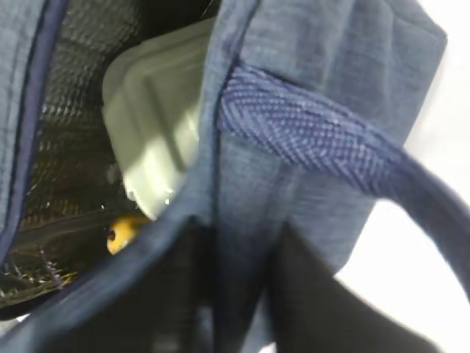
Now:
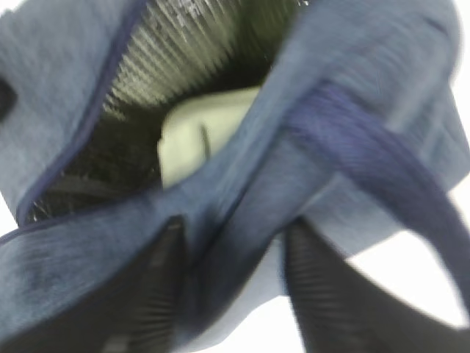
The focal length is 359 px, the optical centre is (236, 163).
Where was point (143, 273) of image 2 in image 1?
on the gripper
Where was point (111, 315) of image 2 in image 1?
on the gripper
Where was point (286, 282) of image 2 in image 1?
on the gripper
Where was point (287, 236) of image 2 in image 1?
on the gripper
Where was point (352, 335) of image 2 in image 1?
on the gripper
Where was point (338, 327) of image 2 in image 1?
on the gripper
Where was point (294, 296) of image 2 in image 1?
on the gripper
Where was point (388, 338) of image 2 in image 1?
on the gripper
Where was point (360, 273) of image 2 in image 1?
on the gripper
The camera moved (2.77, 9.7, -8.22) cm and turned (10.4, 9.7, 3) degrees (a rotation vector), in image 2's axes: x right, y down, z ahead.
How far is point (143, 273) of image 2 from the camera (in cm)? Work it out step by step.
In image 1: it moves with the camera, so can't triangulate
Depth ≈ 8.3 cm
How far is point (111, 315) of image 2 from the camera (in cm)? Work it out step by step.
In image 1: it moves with the camera, so can't triangulate
Depth ≈ 6.7 cm
